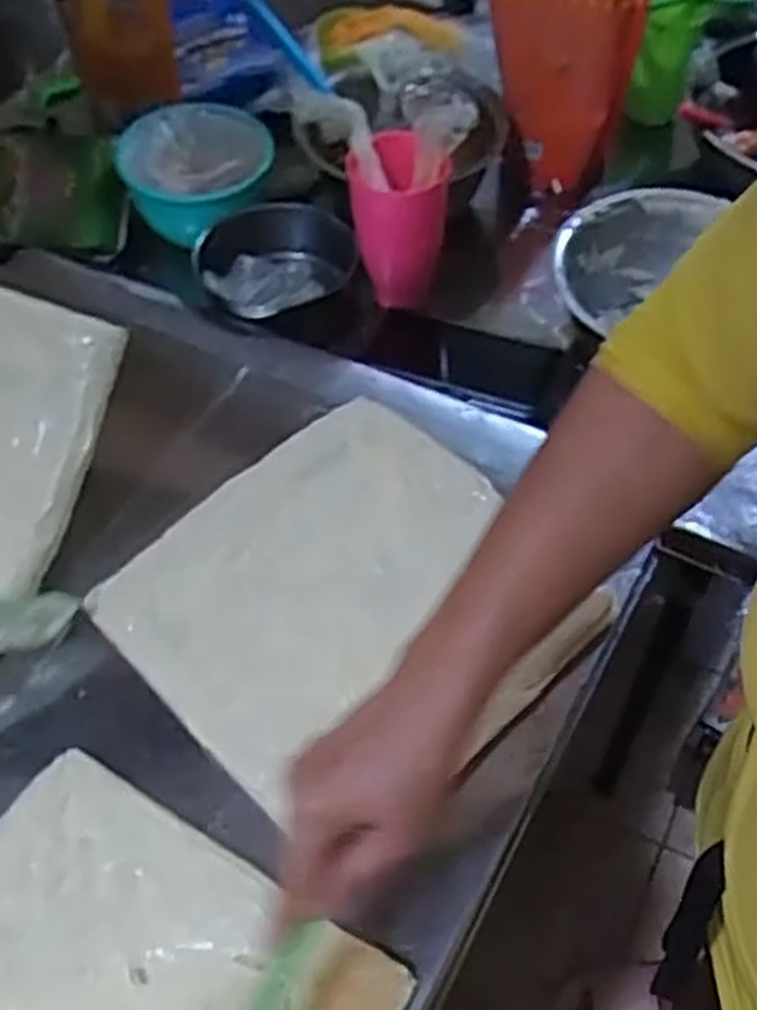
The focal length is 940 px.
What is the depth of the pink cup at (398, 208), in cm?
80.8
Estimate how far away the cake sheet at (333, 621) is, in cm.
59.8
